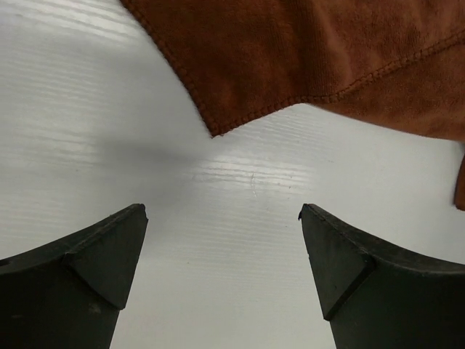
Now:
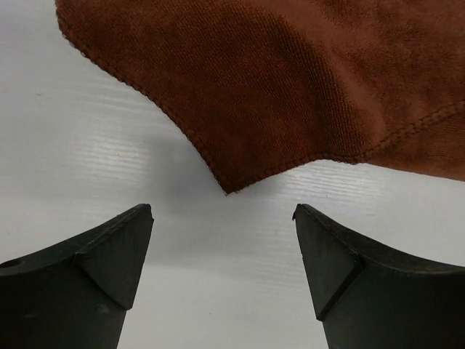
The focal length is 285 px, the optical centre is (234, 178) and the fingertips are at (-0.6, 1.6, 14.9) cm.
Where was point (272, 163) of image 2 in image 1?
[256, 107]
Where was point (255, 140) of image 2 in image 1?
[243, 83]
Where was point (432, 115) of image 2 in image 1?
[385, 68]
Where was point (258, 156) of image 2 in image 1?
[244, 99]
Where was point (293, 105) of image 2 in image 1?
[282, 48]
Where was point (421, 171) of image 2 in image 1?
[372, 120]
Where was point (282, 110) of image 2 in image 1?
[271, 52]
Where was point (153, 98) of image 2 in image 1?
[152, 32]
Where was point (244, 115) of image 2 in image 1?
[237, 56]
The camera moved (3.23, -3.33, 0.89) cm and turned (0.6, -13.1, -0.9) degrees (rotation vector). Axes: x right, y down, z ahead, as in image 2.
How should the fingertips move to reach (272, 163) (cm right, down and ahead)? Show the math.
Match in image 1: (256, 107)
Lens distortion: small
With the camera's turn undone = (256, 107) rotated by (-0.6, 13.1, 0.9) degrees = (325, 108)
Parallax in y = 108 - 163 = -55 px
Pixels from centre = 108 - 178 = -70 px
Depth = (focal length * move down - pixels from centre * move ahead) / parallax = (285 * (-3.33) - (-70) * 0.89) / (-55) = (-949.05 - (-62.3)) / (-55) = -886.75 / (-55) = 16.1 cm
Right of the camera = (x - centre x) * depth / focal length = (272 - 234) * 16.1 / 285 = 2.1 cm
Down from the camera = (y - centre y) * depth / focal length = (163 - 178) * 16.1 / 285 = -0.8 cm
Offset = (right, down, depth) - fingertips = (2.1, -0.8, 16.1) - (-0.6, 1.6, 14.9) = (2.7, -2.4, 1.2) cm
Between the fingers? no
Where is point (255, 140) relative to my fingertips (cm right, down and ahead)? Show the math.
Match in image 1: (243, 83)
Lens distortion: small
With the camera's turn undone = (243, 83) rotated by (-0.6, 13.1, 0.9) degrees = (311, 84)
Parallax in x = 311 - 255 = 56 px
Pixels from centre = 311 - 234 = 77 px
Depth = (focal length * move right - pixels from centre * move ahead) / parallax = (285 * 3.23 - 77 * 0.89) / 56 = (920.55 - 68.53) / 56 = 852.02 / 56 = 15.2 cm
Right of the camera = (x - centre x) * depth / focal length = (255 - 234) * 15.2 / 285 = 1.1 cm
Down from the camera = (y - centre y) * depth / focal length = (140 - 178) * 15.2 / 285 = -2.0 cm
Offset = (right, down, depth) - fingertips = (1.1, -2.0, 15.2) - (-0.6, 1.6, 14.9) = (1.7, -3.6, 0.3) cm
Between the fingers? no
